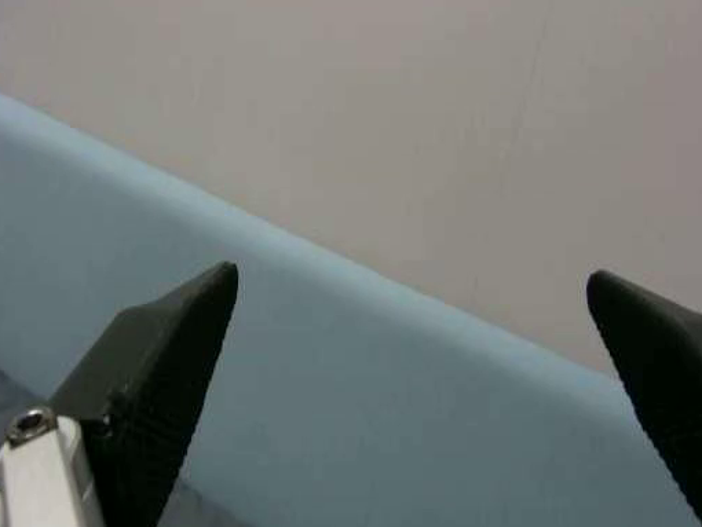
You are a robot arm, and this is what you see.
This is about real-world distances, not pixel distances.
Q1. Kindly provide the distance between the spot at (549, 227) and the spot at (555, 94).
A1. roughly 16.6 centimeters

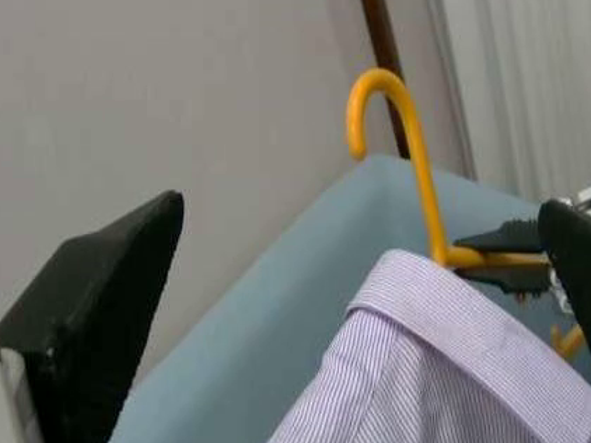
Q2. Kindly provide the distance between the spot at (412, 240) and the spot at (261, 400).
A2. roughly 37.4 centimeters

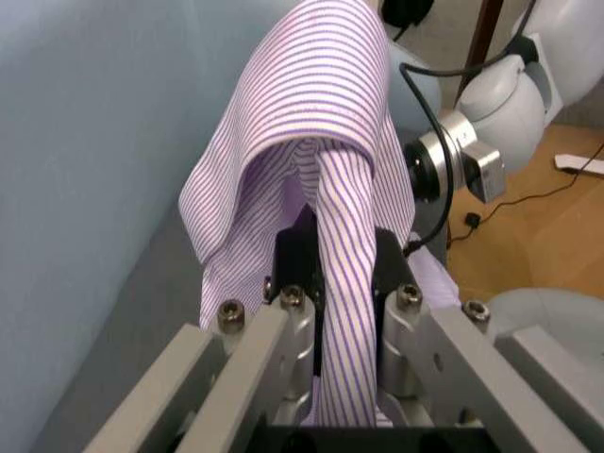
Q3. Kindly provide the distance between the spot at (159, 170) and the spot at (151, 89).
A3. roughly 12.9 centimeters

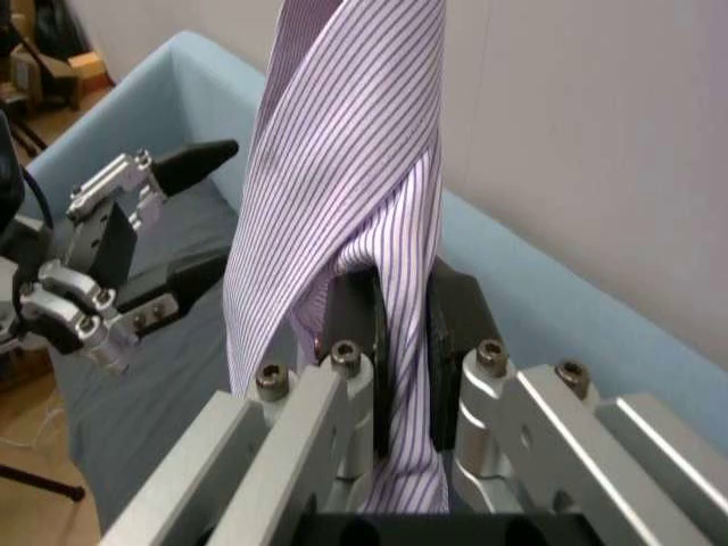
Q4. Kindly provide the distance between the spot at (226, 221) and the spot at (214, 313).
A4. roughly 44.0 centimeters

